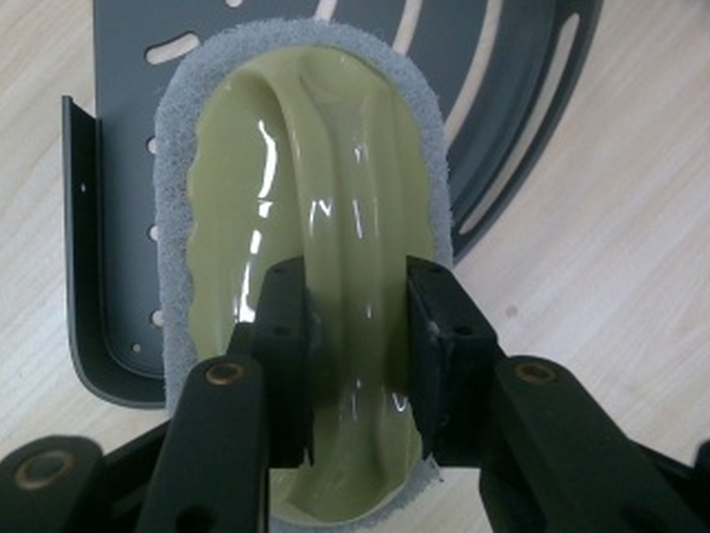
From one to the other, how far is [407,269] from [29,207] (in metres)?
0.19

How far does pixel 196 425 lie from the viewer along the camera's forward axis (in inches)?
2.33

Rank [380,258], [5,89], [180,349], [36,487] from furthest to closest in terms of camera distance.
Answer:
1. [5,89]
2. [180,349]
3. [380,258]
4. [36,487]

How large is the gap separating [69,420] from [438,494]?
0.19 m

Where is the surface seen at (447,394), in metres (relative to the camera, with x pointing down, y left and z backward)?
(0.021, -0.015, -0.079)

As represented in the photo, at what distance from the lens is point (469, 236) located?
21.7 cm

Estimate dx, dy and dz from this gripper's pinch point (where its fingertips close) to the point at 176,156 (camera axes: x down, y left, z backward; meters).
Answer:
(-0.036, 0.045, -0.008)

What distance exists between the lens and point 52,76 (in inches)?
8.05

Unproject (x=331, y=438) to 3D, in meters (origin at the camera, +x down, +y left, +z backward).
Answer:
(0.034, 0.005, -0.095)

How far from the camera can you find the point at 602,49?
0.848ft

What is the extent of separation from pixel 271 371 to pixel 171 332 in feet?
0.19

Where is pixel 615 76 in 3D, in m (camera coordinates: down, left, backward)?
(-0.098, -0.134, -0.261)

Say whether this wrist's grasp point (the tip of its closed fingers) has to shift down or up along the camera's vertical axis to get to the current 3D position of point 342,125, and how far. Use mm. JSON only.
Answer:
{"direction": "up", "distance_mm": 35}

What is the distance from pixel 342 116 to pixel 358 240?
25 mm

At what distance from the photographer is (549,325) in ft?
0.87

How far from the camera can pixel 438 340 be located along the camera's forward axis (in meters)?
0.08

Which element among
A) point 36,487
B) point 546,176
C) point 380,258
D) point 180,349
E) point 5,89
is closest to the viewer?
point 36,487

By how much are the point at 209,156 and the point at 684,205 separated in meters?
0.27

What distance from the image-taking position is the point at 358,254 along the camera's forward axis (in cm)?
9.4

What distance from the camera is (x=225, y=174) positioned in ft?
0.34

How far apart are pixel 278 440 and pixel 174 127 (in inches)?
3.38

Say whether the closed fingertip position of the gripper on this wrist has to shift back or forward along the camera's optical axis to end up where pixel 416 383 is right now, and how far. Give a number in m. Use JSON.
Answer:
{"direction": "back", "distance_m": 0.022}

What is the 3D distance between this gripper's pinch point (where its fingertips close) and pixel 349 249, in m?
0.02

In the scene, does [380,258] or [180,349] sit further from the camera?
[180,349]

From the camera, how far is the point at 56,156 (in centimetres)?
20.7

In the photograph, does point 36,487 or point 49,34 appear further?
point 49,34
